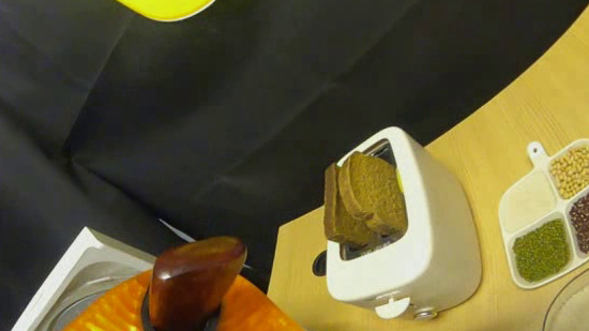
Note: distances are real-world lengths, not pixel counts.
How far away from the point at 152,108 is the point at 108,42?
0.613 feet

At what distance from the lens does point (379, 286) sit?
0.300 metres

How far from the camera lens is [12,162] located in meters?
0.672

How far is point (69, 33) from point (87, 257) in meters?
0.602

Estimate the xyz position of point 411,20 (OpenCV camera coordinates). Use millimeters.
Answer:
(209, -246, 497)

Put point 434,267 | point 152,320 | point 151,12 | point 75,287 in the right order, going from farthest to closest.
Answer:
point 151,12
point 434,267
point 75,287
point 152,320

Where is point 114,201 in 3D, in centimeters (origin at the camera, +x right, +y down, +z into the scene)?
(-45.1, 11.8, 79.8)

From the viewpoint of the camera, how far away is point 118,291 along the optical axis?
0.105 m

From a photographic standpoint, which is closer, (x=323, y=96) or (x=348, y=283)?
(x=348, y=283)

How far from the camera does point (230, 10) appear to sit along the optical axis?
519 millimetres

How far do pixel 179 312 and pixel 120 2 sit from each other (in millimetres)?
638

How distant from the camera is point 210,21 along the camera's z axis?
53.7 cm

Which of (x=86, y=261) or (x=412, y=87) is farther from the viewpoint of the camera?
(x=412, y=87)

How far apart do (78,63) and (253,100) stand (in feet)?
1.273

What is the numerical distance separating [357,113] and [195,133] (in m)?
0.341

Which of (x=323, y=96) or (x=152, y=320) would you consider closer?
(x=152, y=320)

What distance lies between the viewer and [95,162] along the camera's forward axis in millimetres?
729

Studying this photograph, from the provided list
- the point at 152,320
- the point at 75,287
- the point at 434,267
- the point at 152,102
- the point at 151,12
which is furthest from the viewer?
the point at 152,102

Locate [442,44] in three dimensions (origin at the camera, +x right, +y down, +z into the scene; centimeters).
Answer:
(26.6, -20.8, 51.4)

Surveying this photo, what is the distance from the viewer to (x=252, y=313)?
0.107 metres

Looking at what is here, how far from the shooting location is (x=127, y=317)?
0.302 feet

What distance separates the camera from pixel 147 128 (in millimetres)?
702

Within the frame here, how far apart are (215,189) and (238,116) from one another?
224 mm
